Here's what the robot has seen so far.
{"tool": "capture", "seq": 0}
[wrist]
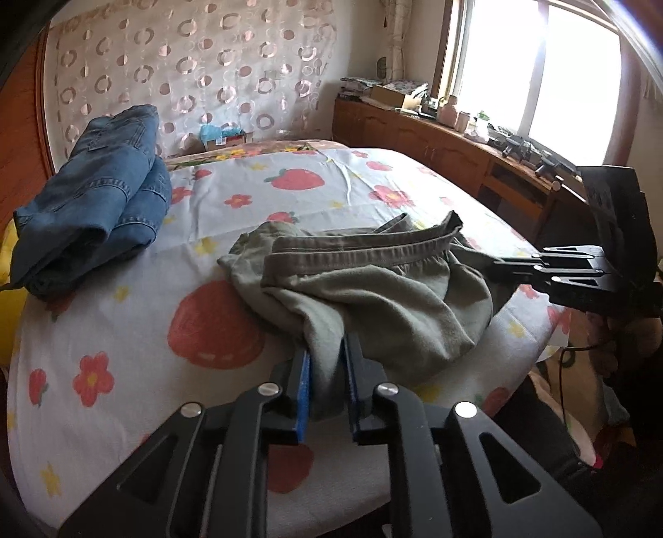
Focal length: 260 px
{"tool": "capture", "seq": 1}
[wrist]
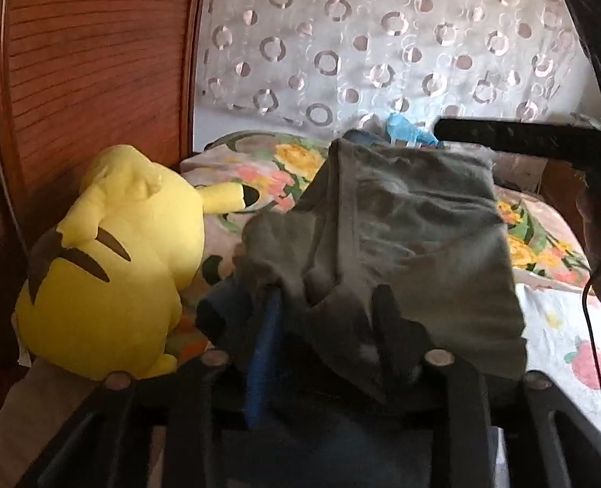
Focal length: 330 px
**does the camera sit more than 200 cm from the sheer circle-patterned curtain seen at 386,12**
nope

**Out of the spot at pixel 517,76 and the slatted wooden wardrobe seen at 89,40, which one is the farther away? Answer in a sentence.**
It's the spot at pixel 517,76.

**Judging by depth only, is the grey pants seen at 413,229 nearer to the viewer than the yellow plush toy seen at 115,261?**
yep

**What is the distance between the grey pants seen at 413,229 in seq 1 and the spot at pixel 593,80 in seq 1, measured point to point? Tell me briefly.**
Close to 238 cm.

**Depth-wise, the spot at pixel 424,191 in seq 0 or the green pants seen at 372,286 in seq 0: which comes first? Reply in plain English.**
The green pants seen at 372,286 in seq 0, by the look of it.

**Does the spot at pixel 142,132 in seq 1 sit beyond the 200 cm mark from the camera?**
nope

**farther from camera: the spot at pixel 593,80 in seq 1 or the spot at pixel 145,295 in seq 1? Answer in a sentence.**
The spot at pixel 593,80 in seq 1 is the farther one.

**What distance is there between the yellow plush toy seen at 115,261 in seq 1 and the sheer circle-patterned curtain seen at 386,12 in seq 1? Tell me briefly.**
~178 cm

